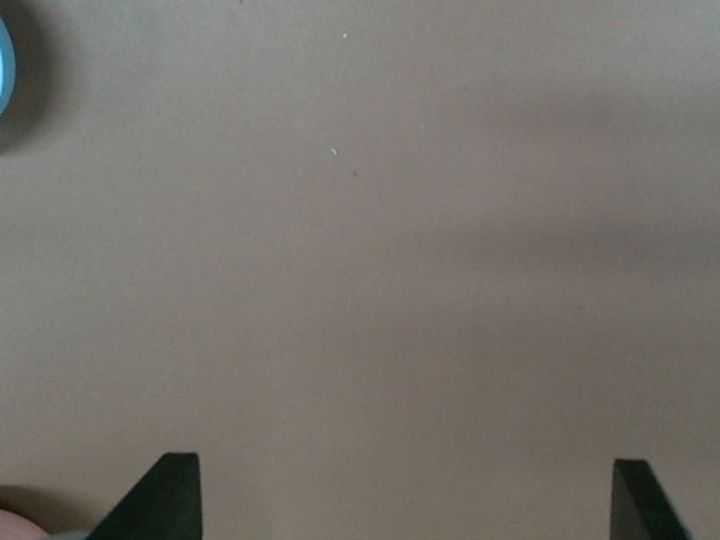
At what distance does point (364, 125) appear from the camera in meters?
0.53

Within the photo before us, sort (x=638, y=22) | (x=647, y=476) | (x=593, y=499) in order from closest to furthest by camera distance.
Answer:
(x=647, y=476) < (x=638, y=22) < (x=593, y=499)

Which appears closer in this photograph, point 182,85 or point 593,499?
point 182,85

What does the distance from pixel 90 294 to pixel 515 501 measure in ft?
1.31

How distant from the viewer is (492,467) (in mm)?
613

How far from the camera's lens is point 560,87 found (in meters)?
0.51

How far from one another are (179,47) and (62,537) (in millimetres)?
432

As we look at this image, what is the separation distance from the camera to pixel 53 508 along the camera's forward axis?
25.25 inches

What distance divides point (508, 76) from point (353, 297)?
0.21 metres

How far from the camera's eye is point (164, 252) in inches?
22.25

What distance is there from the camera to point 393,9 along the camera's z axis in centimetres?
49.8

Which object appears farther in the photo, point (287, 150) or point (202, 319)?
point (202, 319)

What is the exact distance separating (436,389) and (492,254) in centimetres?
12.6

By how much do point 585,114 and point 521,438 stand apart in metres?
0.28

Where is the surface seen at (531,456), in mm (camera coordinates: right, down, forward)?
(152, 164, 608)

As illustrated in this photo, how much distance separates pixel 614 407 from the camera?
59.0 cm

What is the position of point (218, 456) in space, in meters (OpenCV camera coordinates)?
(-0.117, 0.157, 0.620)

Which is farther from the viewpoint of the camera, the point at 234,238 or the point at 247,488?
the point at 247,488

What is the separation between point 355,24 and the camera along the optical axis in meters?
0.50

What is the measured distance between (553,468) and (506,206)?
0.24m

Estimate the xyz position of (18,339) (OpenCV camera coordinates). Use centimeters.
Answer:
(-26.7, 5.4, 59.4)

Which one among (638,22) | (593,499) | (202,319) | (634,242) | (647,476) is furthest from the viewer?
(593,499)

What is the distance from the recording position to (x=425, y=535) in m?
0.64
